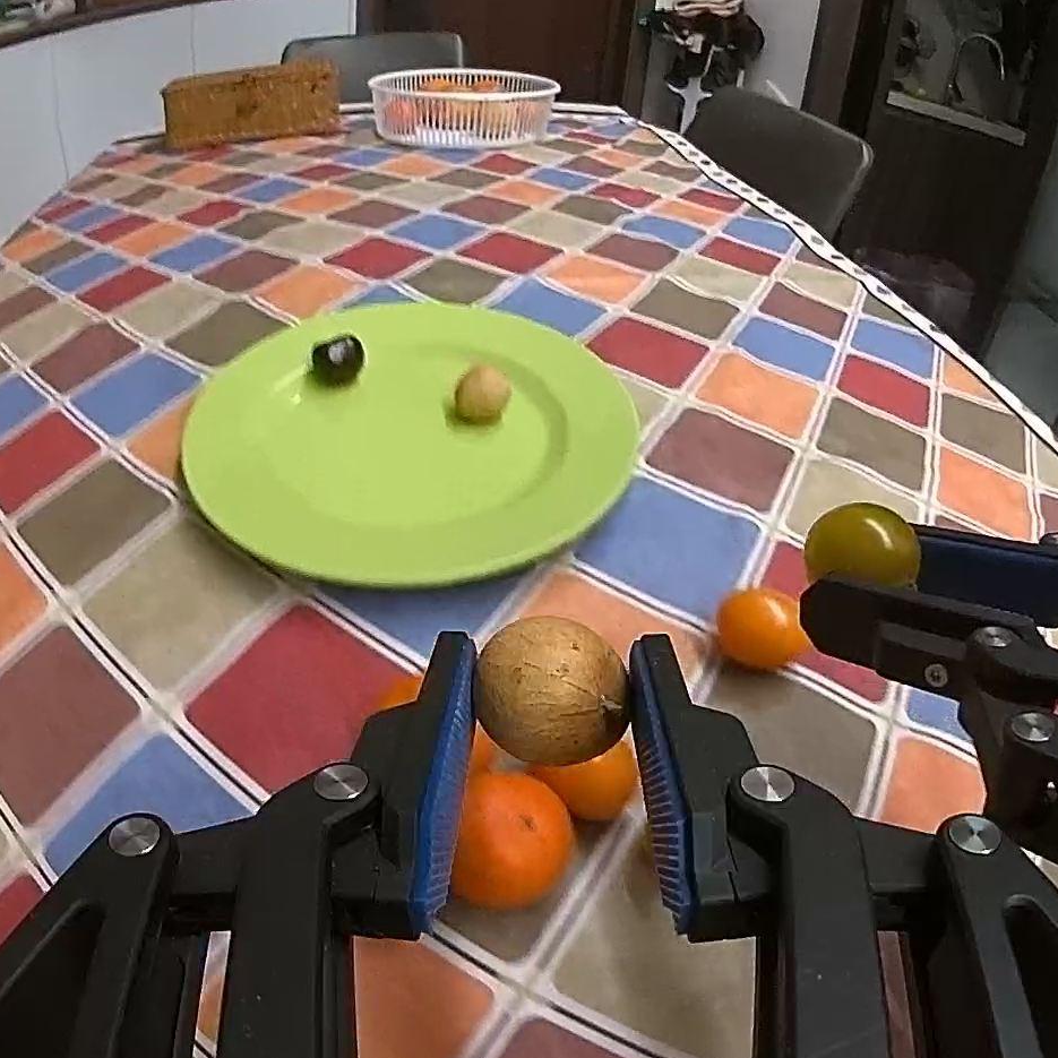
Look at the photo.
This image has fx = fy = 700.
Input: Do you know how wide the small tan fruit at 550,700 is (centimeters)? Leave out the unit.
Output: 2.5
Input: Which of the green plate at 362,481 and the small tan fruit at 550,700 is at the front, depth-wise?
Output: small tan fruit
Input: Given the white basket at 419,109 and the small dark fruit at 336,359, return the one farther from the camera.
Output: white basket
